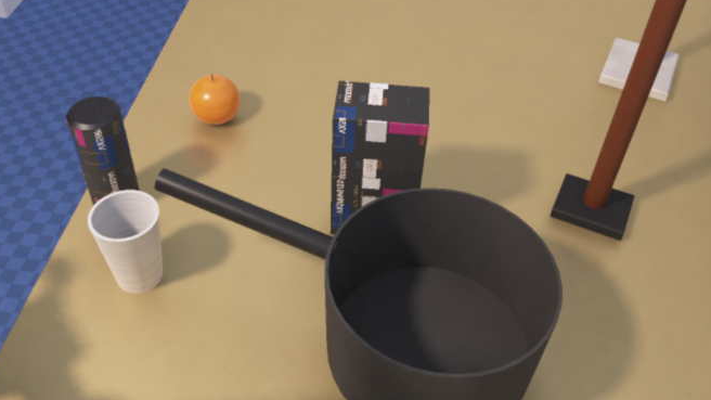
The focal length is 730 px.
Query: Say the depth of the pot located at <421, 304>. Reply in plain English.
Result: Relative to the camera, the pot located at <421, 304> sits at a depth of 73.4 cm.
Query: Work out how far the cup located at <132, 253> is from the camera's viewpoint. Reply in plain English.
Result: The distance from the camera to the cup located at <132, 253> comes out to 68.0 cm.
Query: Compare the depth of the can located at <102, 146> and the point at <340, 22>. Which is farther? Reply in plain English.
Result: Between the can located at <102, 146> and the point at <340, 22>, the greater distance from the camera belongs to the point at <340, 22>.
